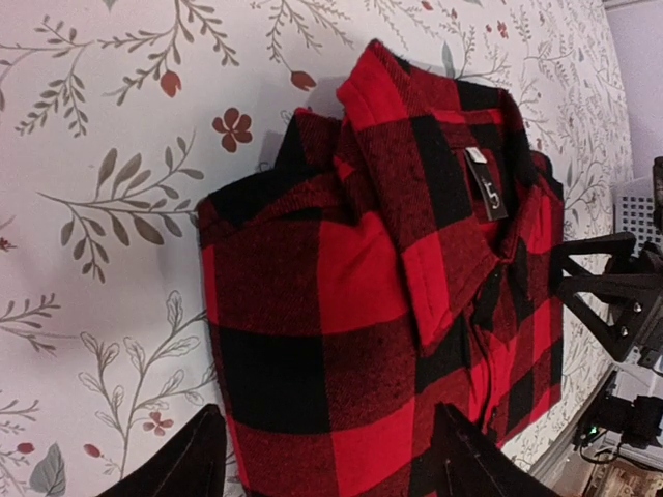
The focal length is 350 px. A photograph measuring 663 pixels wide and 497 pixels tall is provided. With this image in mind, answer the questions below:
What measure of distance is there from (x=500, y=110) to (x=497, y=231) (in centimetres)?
8.2

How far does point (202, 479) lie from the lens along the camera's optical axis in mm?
75

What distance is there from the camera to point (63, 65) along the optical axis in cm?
9.3

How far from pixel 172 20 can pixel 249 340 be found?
4.95 inches

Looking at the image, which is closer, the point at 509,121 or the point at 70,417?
the point at 70,417

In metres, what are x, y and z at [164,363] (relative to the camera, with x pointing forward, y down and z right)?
(0.123, 0.047, -0.064)

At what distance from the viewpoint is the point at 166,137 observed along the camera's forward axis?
118 mm

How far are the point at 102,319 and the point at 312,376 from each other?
0.261ft

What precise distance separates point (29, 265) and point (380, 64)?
142mm

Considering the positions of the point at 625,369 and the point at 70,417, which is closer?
the point at 70,417

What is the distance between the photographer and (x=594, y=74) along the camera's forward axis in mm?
352

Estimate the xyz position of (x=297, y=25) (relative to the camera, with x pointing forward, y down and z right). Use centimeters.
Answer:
(13.9, -9.9, -1.4)

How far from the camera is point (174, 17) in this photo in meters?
0.112

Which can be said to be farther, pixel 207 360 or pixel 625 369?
pixel 625 369

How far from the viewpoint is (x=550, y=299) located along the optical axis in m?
0.226

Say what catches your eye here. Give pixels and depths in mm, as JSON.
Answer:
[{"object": "shirt", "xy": [394, 281], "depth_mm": 112}]

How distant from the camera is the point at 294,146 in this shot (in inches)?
4.76

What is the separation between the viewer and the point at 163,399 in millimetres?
123
